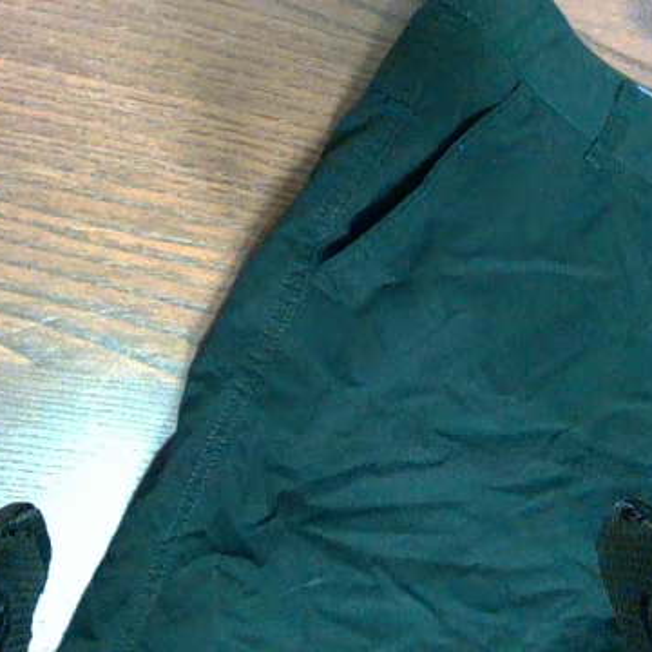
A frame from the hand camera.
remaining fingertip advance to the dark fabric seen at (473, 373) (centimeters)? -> The dark fabric seen at (473, 373) is 20.9 cm ahead.
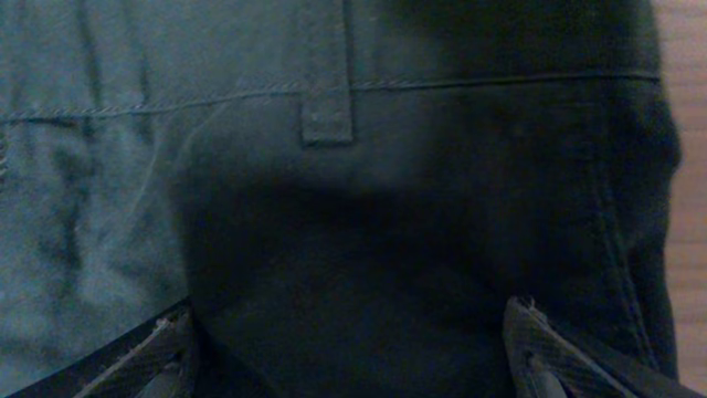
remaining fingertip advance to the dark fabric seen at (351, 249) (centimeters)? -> The dark fabric seen at (351, 249) is 1.3 cm ahead.
